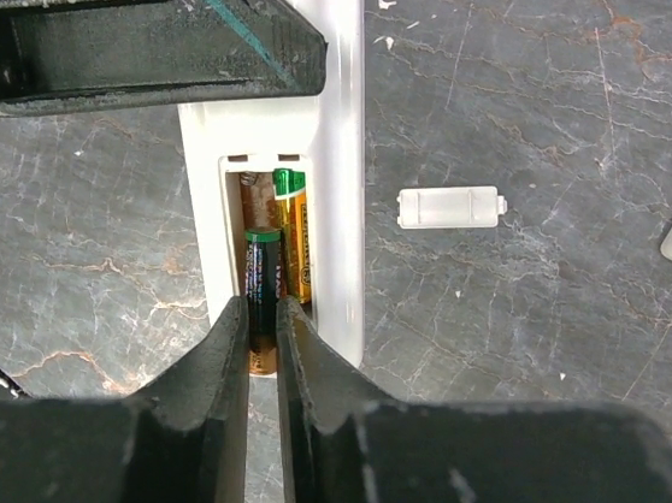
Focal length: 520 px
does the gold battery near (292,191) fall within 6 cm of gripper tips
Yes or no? yes
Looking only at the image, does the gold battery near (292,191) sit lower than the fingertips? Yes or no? no
